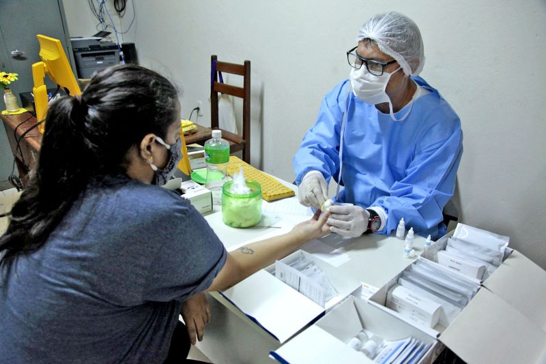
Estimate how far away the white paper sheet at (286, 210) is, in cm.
134.8
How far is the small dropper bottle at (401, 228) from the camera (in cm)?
119.9
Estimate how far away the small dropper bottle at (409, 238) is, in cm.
114.0
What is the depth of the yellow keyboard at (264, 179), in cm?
152.3
